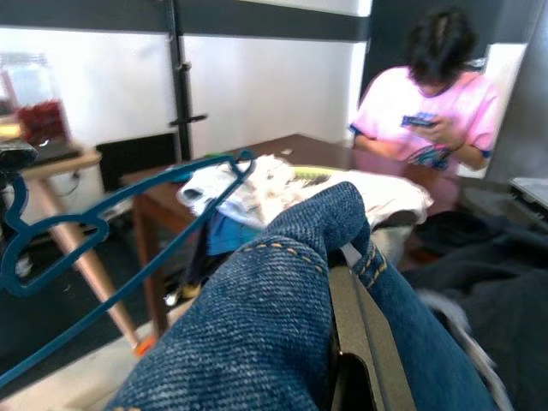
Operator: Where in the image do you see the denim, and how far from the camera (in millimeters)?
Robot: (274, 325), 65 mm
